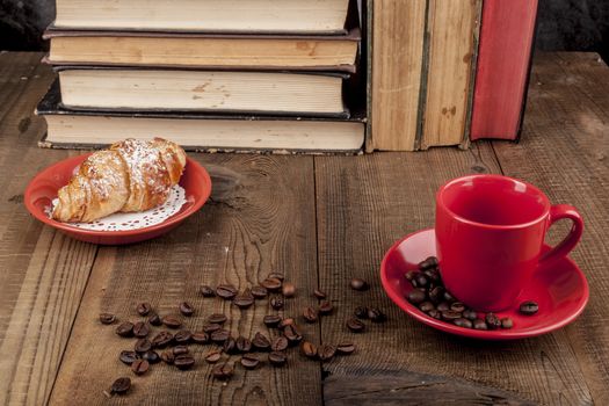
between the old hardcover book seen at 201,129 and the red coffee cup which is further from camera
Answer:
That's the old hardcover book.
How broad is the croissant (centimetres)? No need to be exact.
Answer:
I'd say 4cm.
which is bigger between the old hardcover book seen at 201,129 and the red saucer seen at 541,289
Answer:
The old hardcover book is the larger one.
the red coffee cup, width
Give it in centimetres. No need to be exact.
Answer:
About 7cm.
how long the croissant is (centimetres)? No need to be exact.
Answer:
9cm end to end.
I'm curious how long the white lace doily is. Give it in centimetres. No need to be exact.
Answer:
I'd say 9cm.
